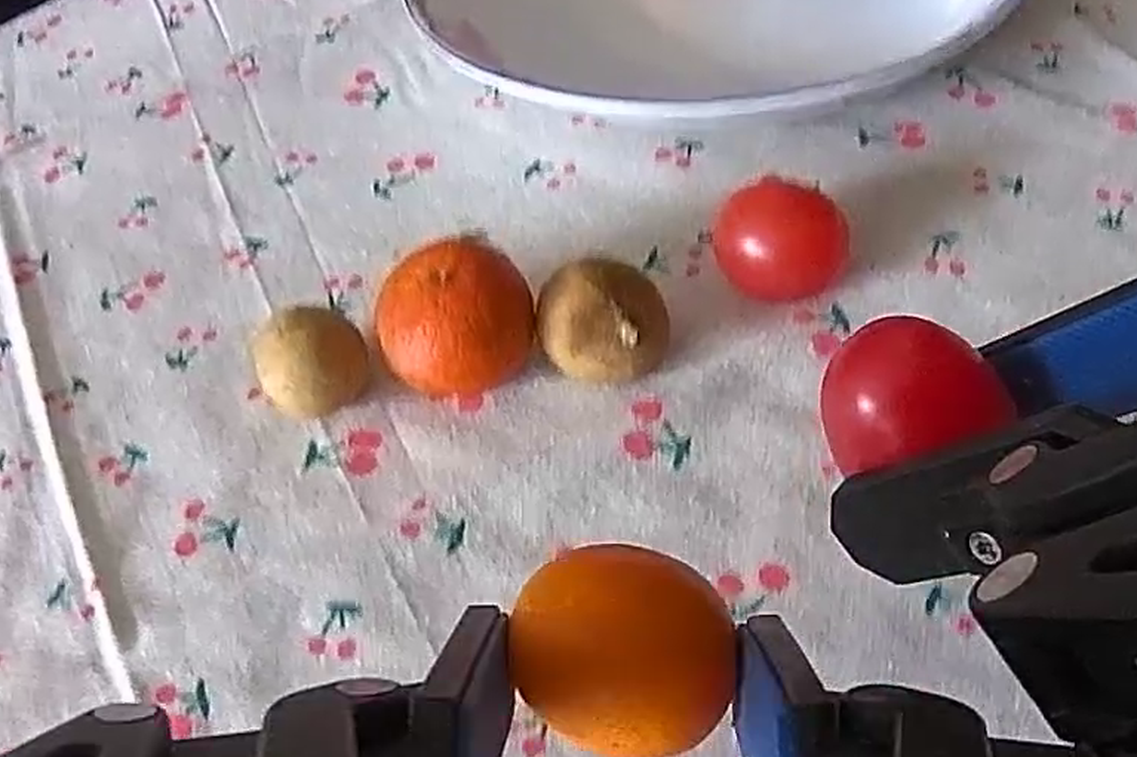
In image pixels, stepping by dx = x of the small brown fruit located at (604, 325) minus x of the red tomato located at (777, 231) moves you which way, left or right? left
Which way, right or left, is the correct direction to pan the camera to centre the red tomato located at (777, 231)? right
